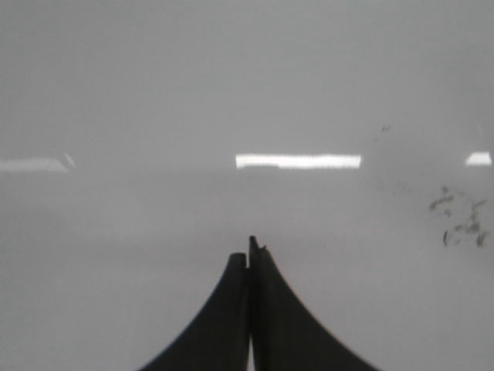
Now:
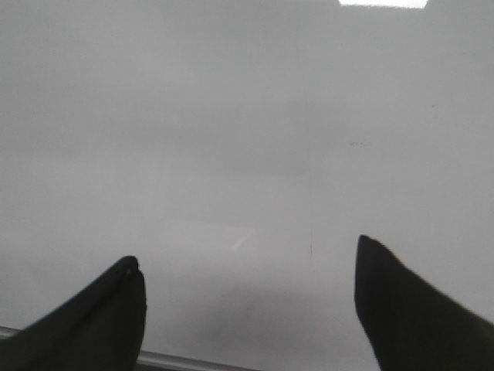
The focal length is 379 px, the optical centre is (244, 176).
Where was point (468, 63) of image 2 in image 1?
[340, 220]
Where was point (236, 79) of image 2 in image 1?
[187, 242]
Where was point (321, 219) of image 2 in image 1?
hidden
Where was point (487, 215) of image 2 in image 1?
[387, 330]
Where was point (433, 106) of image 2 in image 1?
[325, 250]
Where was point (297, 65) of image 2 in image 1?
[229, 229]
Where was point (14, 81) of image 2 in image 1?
[16, 258]
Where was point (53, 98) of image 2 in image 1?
[46, 268]
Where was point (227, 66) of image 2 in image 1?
[180, 233]
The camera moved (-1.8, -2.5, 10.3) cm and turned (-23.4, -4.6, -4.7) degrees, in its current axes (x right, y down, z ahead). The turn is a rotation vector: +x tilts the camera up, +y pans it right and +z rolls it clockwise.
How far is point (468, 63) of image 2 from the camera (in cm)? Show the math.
Match in image 1: (340, 220)
Lens distortion: small
Without the rotation = (340, 220) rotated by (23.4, 4.6, 4.7) degrees = (380, 71)
Parallax in x = 380 - 468 = -88 px
Pixels from centre = 380 - 244 = 136 px
Depth = (focal length * move right - pixels from centre * move ahead) / parallax = (379 * (-1.8) - 136 * 10.3) / (-88) = (-682.2 - 1400.8) / (-88) = -2083 / (-88) = 23.7 cm
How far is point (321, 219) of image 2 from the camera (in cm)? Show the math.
Match in image 1: hidden, so can't triangulate
Depth ~ 30.5 cm
